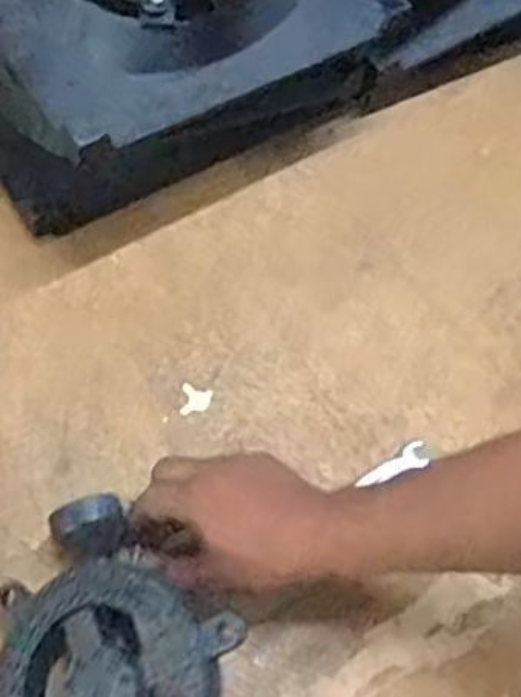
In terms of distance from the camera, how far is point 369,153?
0.81 metres

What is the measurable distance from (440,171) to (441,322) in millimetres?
164

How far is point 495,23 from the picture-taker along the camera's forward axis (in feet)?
2.75

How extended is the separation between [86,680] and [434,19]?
62.0cm

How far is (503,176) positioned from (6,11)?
451 mm

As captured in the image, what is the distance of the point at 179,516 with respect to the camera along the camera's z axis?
22.06 inches

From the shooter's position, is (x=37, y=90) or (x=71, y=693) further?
(x=37, y=90)

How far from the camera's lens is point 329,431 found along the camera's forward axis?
66.9 cm

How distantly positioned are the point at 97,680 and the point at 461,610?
0.24 meters

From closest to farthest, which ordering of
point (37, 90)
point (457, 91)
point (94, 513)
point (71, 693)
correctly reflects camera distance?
point (71, 693), point (94, 513), point (37, 90), point (457, 91)

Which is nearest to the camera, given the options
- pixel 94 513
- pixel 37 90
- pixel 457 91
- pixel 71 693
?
pixel 71 693

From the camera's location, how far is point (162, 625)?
0.52 metres

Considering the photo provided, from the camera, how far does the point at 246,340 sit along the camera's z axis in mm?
703

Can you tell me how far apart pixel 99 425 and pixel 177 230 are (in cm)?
18.6

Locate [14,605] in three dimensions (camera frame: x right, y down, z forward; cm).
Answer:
(-14.9, 15.3, 56.0)

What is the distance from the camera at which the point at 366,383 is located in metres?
0.69

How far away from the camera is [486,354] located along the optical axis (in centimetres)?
70.8

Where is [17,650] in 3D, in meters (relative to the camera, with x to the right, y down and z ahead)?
(-0.142, 0.175, 0.545)

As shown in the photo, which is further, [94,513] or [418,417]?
[418,417]

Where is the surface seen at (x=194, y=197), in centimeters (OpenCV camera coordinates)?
(-5.7, -13.1, 77.5)

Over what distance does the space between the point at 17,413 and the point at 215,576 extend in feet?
0.65

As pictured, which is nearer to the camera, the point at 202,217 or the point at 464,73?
the point at 202,217

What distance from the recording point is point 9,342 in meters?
0.69
